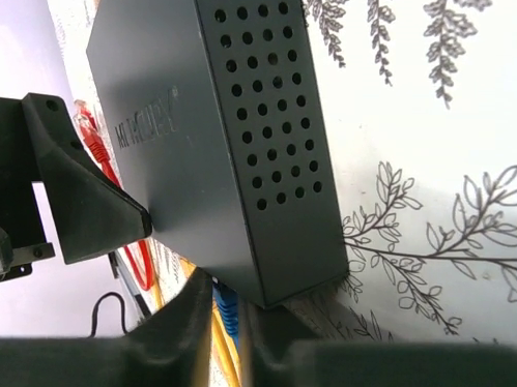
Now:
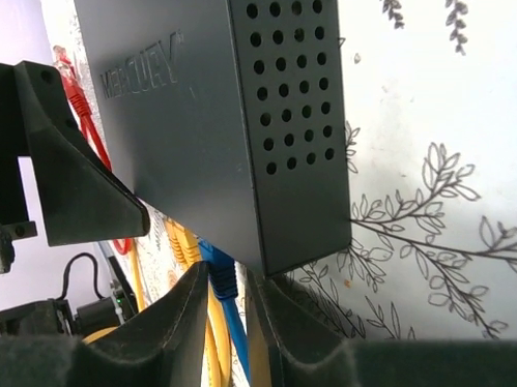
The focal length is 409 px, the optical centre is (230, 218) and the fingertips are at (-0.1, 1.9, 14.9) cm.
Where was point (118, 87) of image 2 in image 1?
[130, 137]
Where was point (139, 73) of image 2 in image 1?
[146, 124]
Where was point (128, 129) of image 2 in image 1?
[138, 171]
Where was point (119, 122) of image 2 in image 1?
[130, 165]
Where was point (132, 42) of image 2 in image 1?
[138, 97]
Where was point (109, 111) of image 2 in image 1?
[123, 157]
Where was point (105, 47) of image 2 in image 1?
[116, 102]
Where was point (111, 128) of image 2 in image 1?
[124, 171]
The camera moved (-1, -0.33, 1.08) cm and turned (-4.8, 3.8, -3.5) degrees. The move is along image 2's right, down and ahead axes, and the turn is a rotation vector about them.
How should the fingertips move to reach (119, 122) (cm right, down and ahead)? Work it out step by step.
Match in image 1: (130, 165)
Lens distortion: small
Without the rotation = (130, 165) rotated by (4.8, -3.8, 3.5) degrees = (104, 121)
Shift in x = 104 - 119 = -15 px
Pixels from centre = 104 - 230 = -126 px
Depth = (focal length * move right - pixels from centre * move ahead) / shift = (409 * (-1) - (-126) * 1.08) / (-15) = (-409 - (-136.08)) / (-15) = -272.92 / (-15) = 18.2 cm
Right of the camera = (x - centre x) * depth / focal length = (119 - 230) * 18.2 / 409 = -4.9 cm
Down from the camera = (y - centre y) * depth / focal length = (122 - 218) * 18.2 / 409 = -4.3 cm
From the fingertips = (right, down, depth) - fingertips = (-4.9, -4.3, 18.2) - (-0.1, 1.9, 14.9) = (-4.8, -6.2, 3.3) cm
Would closing now pinch that exact spot? no
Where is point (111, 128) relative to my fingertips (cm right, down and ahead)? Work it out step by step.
Match in image 1: (124, 171)
Lens distortion: small
Without the rotation = (124, 171) rotated by (4.8, -3.8, 3.5) degrees = (97, 127)
Shift in x = 97 - 111 = -14 px
Pixels from centre = 97 - 230 = -133 px
Depth = (focal length * move right - pixels from centre * move ahead) / shift = (409 * (-1) - (-133) * 1.08) / (-14) = (-409 - (-143.64)) / (-14) = -265.36 / (-14) = 19.0 cm
Right of the camera = (x - centre x) * depth / focal length = (111 - 230) * 19.0 / 409 = -5.5 cm
Down from the camera = (y - centre y) * depth / focal length = (128 - 218) * 19.0 / 409 = -4.2 cm
From the fingertips = (right, down, depth) - fingertips = (-5.5, -4.2, 19.0) - (-0.1, 1.9, 14.9) = (-5.4, -6.1, 4.1) cm
Would closing now pinch that exact spot? no
